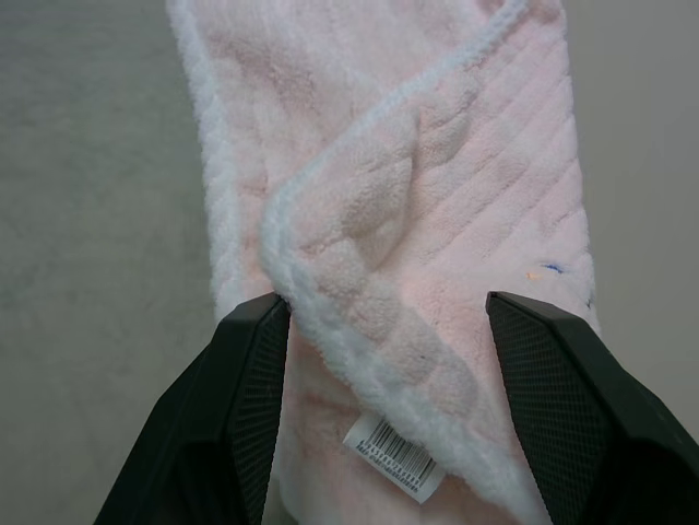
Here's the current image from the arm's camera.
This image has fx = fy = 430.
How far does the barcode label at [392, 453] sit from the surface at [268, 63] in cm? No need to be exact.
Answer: 12
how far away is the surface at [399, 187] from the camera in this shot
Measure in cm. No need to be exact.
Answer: 11
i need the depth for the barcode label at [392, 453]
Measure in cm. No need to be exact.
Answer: 9
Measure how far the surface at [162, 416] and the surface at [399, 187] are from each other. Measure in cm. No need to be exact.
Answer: 7
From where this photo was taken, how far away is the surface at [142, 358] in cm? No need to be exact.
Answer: 11
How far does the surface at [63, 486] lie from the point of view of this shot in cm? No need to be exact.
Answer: 10
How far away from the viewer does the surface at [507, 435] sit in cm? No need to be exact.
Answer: 9
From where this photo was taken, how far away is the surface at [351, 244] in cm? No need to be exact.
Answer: 9
